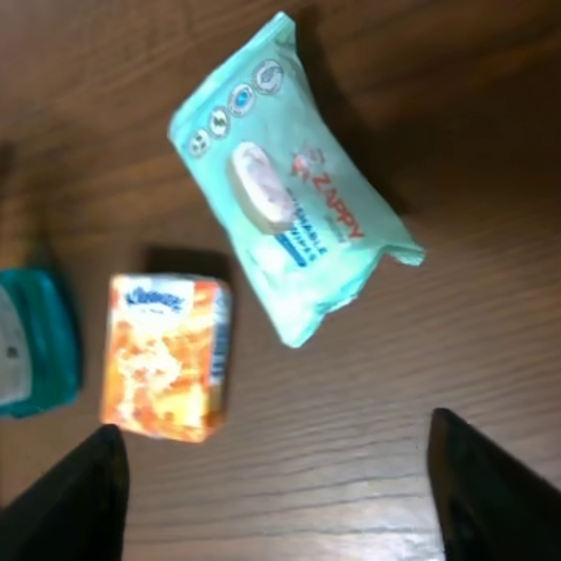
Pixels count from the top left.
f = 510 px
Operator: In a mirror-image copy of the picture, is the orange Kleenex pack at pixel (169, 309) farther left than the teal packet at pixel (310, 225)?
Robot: no
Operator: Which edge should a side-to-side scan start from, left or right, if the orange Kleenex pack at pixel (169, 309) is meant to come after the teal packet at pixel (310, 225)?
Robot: right
